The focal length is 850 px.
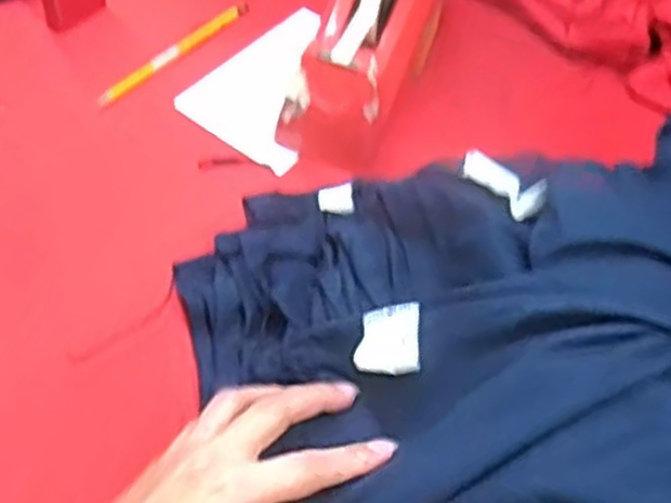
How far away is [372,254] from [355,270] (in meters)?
0.013

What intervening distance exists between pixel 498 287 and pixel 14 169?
14.46 inches

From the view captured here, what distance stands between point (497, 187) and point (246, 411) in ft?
0.599

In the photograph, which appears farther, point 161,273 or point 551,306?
point 161,273

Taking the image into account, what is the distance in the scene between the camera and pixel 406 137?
2.143 ft

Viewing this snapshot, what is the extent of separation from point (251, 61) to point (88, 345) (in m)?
0.296

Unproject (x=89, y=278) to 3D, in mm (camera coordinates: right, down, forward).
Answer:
(-163, 18, 551)

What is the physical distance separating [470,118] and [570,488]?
1.210 feet

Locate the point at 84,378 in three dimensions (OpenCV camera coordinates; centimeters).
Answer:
(-15.4, 7.8, 51.4)

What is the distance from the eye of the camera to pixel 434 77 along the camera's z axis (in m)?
0.709

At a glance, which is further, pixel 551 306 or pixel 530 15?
pixel 530 15

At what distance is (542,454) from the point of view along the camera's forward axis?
37.9 cm

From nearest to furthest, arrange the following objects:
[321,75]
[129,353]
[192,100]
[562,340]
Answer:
[562,340]
[129,353]
[321,75]
[192,100]

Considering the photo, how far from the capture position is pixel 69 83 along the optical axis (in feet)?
2.200

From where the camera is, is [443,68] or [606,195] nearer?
[606,195]

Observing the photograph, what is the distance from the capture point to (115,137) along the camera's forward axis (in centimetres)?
63.0

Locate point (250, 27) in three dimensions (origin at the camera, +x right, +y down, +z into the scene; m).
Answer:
(-0.074, -0.196, 0.729)

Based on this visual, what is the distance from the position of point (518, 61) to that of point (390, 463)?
43.6 centimetres

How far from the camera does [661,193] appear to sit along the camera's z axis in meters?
0.437

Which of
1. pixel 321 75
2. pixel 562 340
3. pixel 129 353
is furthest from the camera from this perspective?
pixel 321 75

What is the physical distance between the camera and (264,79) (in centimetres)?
69.2

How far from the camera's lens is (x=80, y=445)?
0.489 meters

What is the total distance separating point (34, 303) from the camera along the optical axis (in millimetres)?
539
